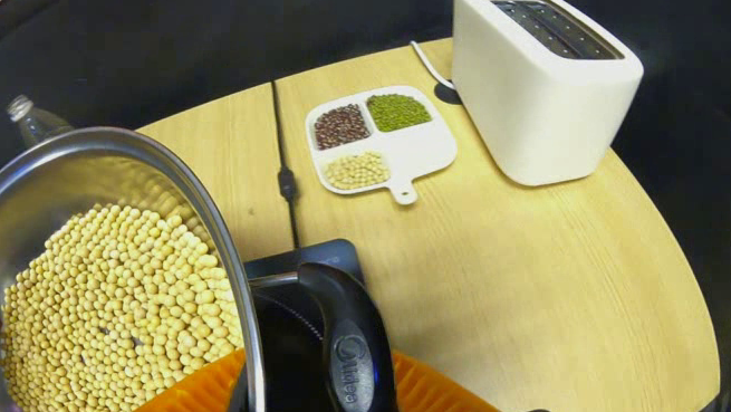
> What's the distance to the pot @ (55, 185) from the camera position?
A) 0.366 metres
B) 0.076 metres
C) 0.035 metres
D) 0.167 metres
D
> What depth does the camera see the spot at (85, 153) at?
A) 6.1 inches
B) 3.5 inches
A
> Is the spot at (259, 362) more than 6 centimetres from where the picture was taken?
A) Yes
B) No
A
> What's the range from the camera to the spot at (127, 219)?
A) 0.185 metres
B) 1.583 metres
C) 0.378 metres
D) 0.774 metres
A
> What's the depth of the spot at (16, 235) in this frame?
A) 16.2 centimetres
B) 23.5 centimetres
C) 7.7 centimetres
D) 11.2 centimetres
A
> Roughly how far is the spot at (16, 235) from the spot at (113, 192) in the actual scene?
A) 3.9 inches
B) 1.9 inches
A
